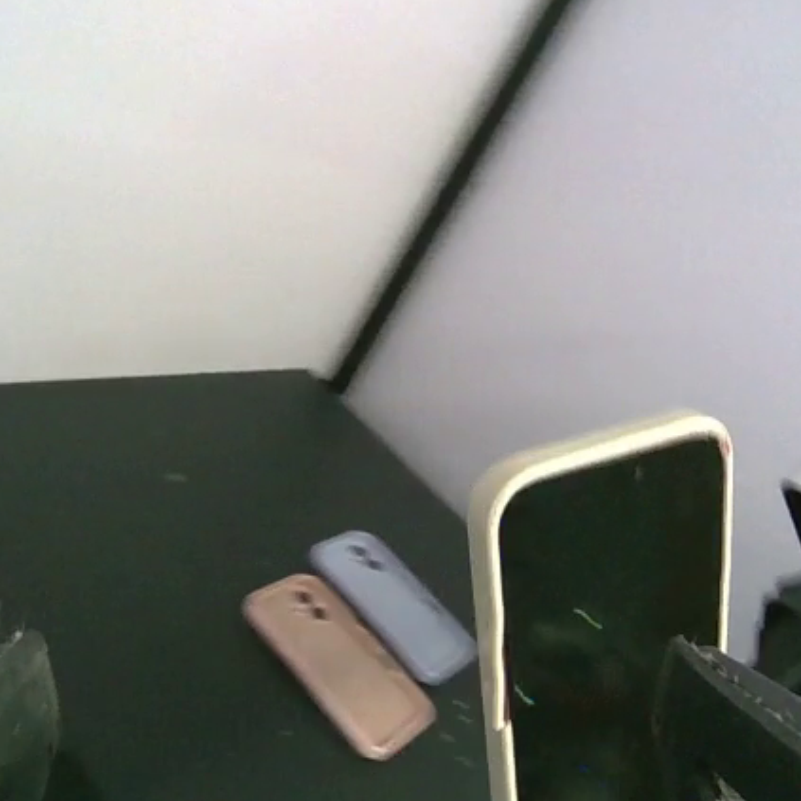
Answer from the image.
Can you see whether the lavender case @ x=396, y=605 or the pink case @ x=339, y=665 is farther from the camera?

lavender case

How long is the lavender case @ x=396, y=605 in reality? (in cm) Round it. Digits only.

16

